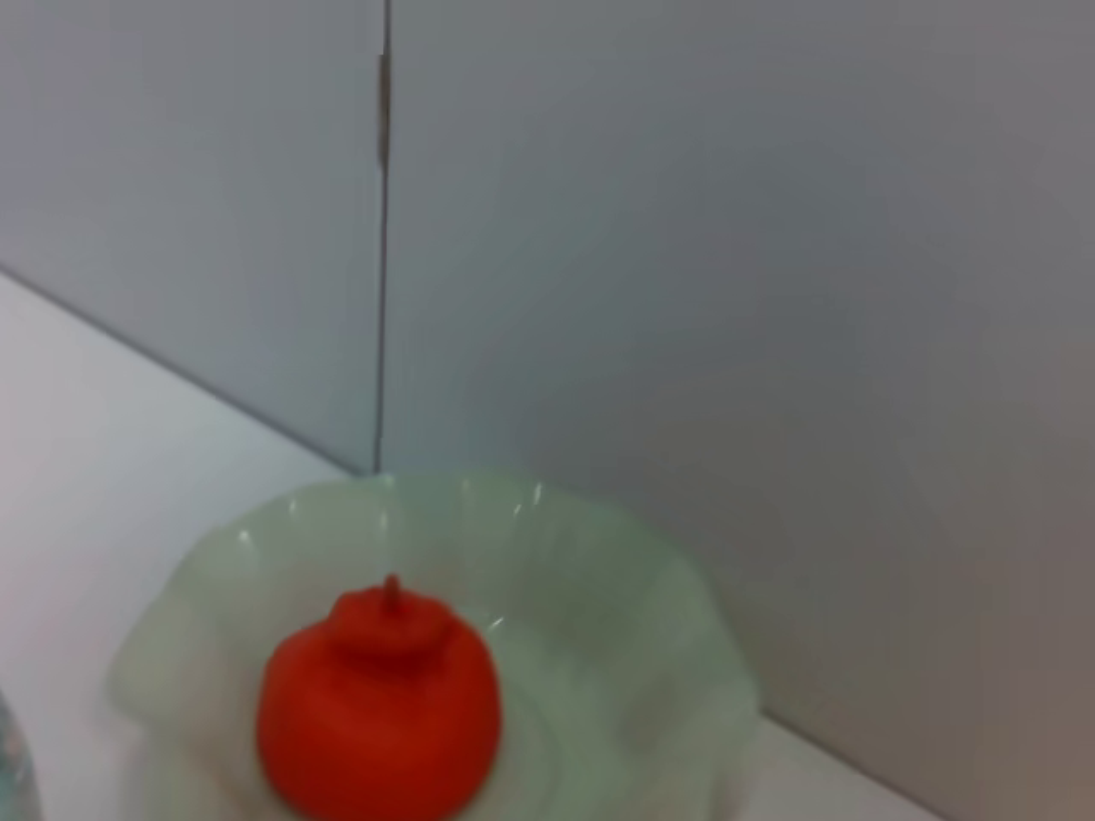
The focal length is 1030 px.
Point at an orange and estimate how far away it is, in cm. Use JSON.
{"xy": [380, 710], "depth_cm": 34.7}
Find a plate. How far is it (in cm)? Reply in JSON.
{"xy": [685, 614], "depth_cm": 39.7}
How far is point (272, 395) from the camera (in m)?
0.56
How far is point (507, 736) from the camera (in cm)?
40.3
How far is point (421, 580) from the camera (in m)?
0.44
